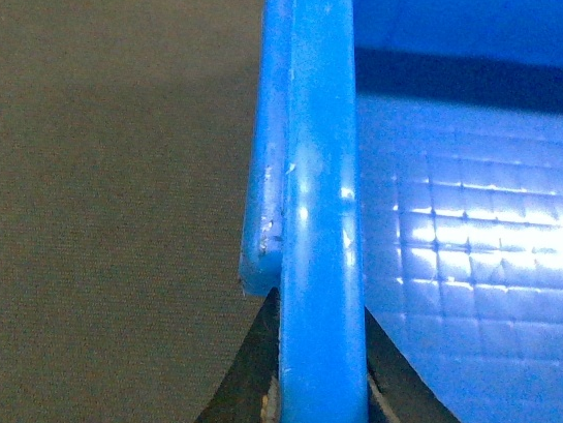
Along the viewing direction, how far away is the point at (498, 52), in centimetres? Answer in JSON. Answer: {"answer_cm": 30.9}
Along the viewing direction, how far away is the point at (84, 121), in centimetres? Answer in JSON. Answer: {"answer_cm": 29.2}
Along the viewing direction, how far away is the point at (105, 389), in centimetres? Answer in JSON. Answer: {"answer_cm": 22.3}
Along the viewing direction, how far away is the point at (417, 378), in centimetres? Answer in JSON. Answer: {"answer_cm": 7.4}
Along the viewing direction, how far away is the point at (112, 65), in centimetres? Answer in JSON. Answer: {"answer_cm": 31.5}
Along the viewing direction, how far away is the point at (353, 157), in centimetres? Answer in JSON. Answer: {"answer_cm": 8.4}
